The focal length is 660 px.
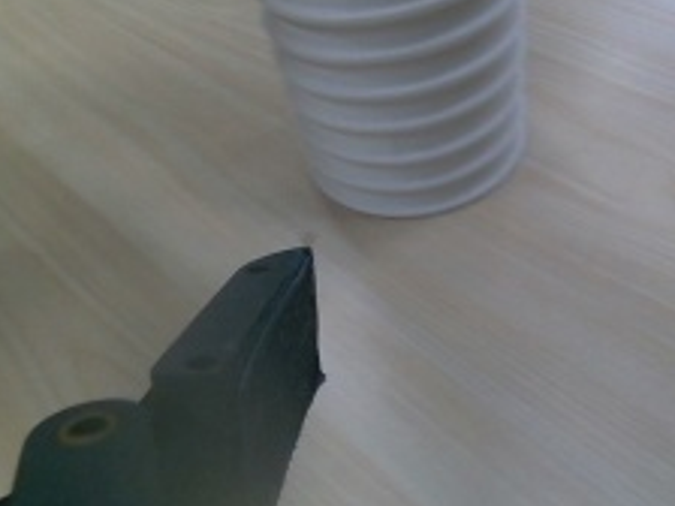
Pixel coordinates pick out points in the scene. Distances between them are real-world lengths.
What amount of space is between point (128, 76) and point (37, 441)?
0.30m

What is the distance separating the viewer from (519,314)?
197 mm

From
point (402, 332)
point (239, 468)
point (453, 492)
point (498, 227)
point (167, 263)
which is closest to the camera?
point (239, 468)

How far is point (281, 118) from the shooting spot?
294 mm

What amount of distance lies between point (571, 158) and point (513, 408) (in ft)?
0.35

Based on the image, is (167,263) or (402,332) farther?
(167,263)

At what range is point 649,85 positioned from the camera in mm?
256

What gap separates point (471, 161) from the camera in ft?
0.73

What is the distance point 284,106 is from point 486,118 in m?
0.11

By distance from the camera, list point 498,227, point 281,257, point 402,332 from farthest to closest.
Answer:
point 498,227 → point 402,332 → point 281,257

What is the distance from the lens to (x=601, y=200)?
22.0cm

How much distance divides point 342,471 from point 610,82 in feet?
0.64

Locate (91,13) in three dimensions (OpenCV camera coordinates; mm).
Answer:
(-137, -136, 400)

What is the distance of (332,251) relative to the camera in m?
0.23

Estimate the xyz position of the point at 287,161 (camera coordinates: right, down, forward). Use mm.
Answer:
(-19, -37, 272)

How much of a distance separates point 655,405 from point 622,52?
0.577 ft

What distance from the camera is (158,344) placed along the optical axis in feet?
0.73

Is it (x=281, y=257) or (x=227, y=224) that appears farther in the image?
(x=227, y=224)

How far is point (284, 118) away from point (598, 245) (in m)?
0.15

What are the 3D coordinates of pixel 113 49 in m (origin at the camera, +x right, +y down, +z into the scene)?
(-0.114, -0.106, 0.366)

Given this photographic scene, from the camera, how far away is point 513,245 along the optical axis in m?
0.22

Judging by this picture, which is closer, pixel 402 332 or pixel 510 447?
pixel 510 447

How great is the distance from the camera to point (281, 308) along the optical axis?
8.8 cm
